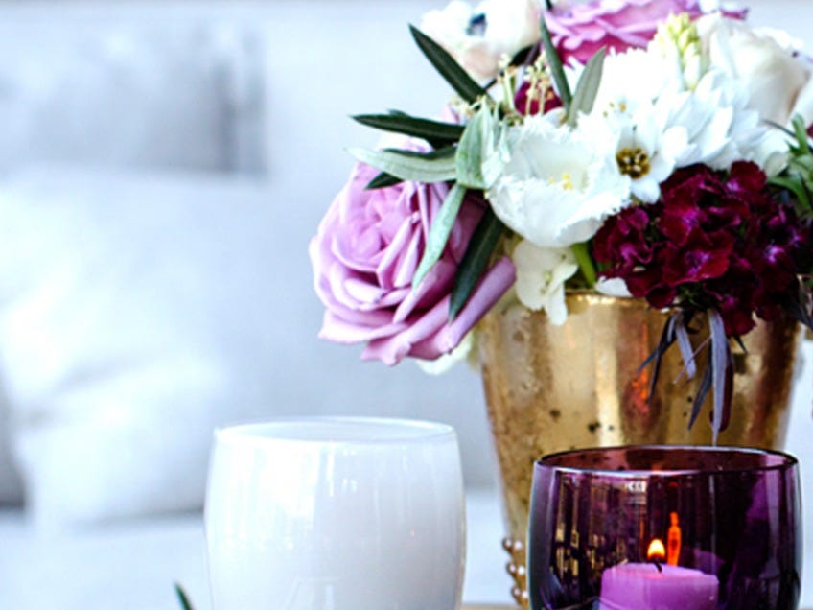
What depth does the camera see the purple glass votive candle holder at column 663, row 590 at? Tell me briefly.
Roughly 66.7 centimeters from the viewpoint.
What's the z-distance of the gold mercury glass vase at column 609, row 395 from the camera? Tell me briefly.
The gold mercury glass vase at column 609, row 395 sits about 78.2 centimeters away.
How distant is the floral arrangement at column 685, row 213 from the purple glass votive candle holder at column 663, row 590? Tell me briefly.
I'd say 13.8 centimeters.
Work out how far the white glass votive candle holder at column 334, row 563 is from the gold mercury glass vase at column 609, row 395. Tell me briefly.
Somewhere around 12.7 centimeters.
